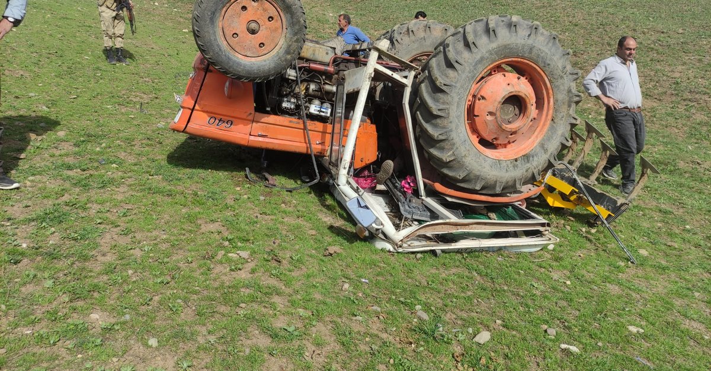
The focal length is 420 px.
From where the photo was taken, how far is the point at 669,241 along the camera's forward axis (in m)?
5.30

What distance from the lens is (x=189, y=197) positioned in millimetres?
4500

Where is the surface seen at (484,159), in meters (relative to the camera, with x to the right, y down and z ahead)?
(1.40, -0.28, 4.54)

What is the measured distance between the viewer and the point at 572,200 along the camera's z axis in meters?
5.38

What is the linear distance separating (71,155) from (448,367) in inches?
187

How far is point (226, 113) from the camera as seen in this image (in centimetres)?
457

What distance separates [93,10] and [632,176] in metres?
15.5

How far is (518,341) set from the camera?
10.7ft

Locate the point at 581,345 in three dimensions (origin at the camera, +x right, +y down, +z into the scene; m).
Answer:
(1.80, 1.27, 3.31)

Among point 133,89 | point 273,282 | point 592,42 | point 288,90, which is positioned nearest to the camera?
point 273,282

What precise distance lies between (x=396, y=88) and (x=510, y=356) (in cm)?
307

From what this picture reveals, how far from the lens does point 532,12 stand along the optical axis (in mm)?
17656

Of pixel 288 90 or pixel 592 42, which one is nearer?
pixel 288 90

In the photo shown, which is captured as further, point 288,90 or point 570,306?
point 288,90

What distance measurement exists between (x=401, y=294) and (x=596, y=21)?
16225 mm

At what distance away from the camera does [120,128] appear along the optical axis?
591cm

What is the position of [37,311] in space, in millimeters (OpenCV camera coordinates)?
(-2080, 826, 2730)

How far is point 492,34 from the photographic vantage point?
427cm

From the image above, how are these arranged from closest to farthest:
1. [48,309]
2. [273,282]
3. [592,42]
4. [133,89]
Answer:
[48,309] < [273,282] < [133,89] < [592,42]

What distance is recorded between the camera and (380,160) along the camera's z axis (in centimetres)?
536

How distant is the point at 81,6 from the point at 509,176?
49.4 feet

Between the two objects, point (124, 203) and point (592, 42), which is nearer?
point (124, 203)

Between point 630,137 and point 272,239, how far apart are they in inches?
213
